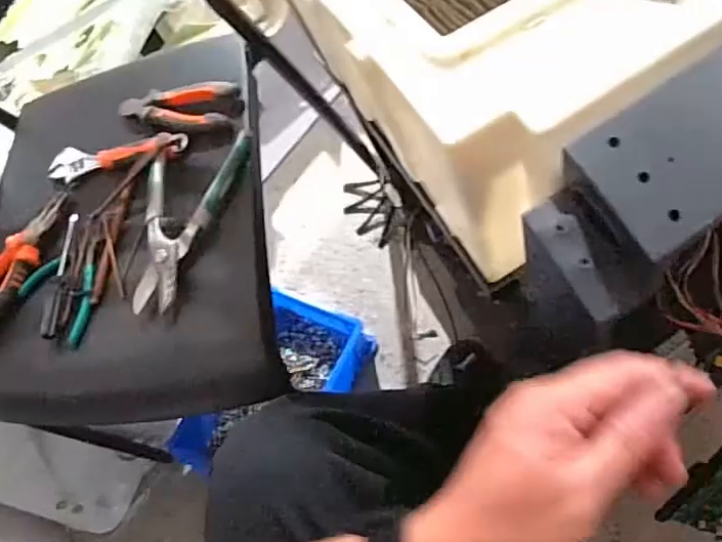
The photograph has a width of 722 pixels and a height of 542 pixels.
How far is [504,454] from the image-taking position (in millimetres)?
238

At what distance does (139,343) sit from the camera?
1.777 feet

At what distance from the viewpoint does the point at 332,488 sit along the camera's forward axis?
1.343 feet

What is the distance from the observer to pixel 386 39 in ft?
1.297

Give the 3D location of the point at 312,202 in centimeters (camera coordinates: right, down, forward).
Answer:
(-8.3, -11.9, 109.4)

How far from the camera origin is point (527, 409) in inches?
9.53

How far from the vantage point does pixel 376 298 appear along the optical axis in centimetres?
100.6

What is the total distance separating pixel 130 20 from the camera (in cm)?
88.5

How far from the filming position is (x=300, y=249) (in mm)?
1074

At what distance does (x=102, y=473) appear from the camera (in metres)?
0.882
